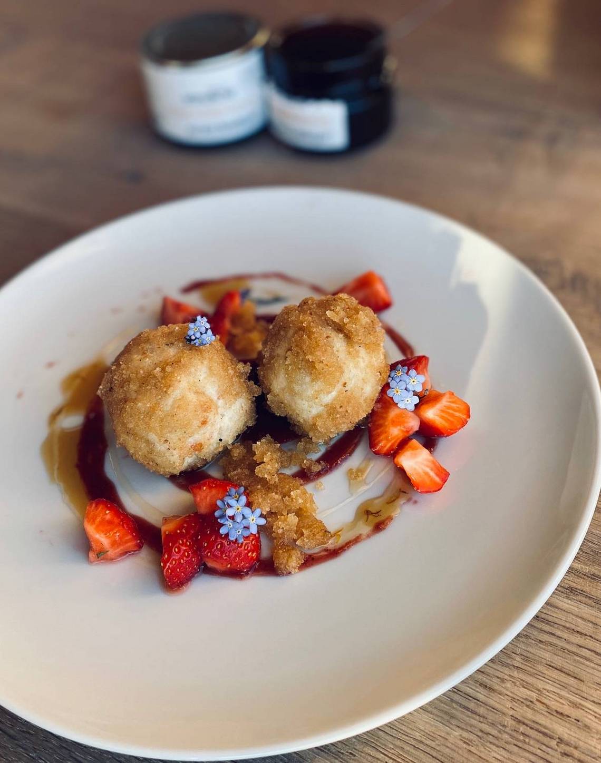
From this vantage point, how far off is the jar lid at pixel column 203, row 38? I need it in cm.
59
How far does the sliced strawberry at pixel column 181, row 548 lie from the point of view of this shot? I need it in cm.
39
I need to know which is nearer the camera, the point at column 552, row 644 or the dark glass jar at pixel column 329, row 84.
point at column 552, row 644
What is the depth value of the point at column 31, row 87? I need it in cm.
70
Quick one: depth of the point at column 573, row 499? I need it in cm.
39
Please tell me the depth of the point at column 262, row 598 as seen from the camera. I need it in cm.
39
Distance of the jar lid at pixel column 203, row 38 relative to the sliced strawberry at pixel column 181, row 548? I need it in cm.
32
